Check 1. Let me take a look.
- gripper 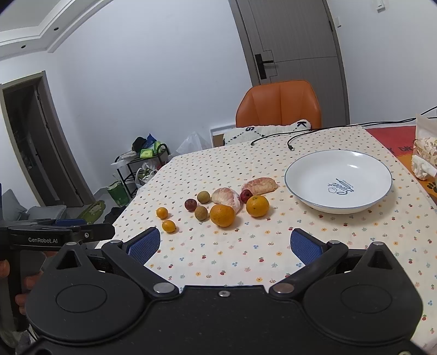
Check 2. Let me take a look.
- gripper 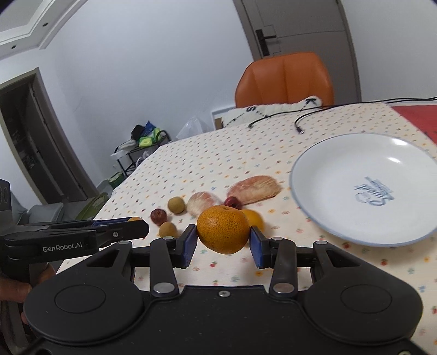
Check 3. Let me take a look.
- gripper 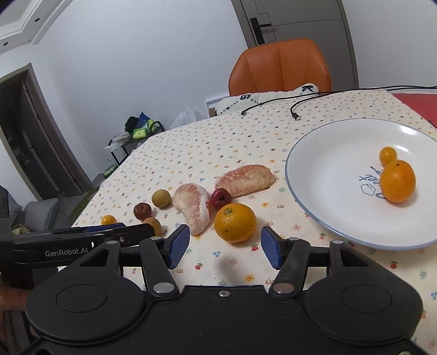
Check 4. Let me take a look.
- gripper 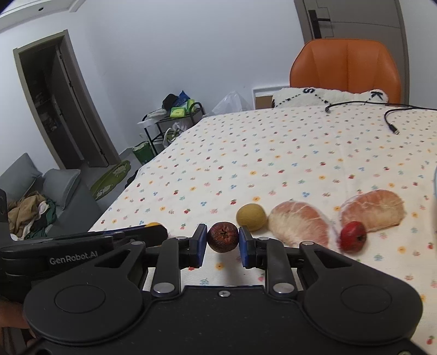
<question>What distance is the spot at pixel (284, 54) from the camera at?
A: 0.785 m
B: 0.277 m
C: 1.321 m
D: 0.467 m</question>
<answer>C</answer>
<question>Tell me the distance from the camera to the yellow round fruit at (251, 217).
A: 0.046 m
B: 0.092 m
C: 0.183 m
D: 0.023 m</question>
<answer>C</answer>
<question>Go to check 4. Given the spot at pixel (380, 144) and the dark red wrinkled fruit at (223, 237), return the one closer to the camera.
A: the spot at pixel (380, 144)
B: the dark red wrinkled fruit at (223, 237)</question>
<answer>B</answer>
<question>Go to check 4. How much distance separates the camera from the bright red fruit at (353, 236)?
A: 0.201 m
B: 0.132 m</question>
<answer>B</answer>
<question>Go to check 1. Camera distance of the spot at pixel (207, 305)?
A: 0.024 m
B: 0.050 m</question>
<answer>B</answer>
